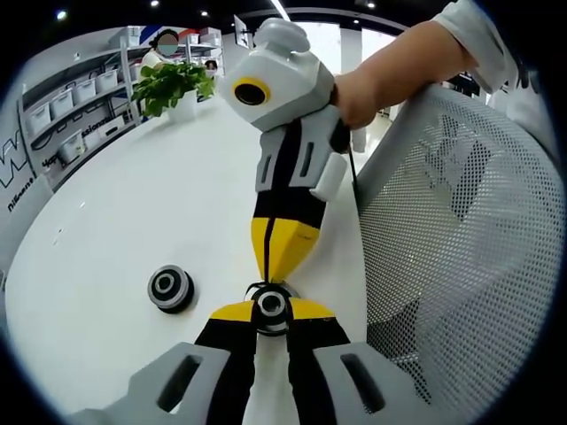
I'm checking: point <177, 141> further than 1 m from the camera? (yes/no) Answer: no
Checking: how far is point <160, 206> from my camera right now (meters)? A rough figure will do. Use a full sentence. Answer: Relative to the camera, point <160, 206> sits at a depth of 0.24 m.
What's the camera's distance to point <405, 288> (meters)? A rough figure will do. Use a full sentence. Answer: Point <405, 288> sits 0.14 m from the camera.
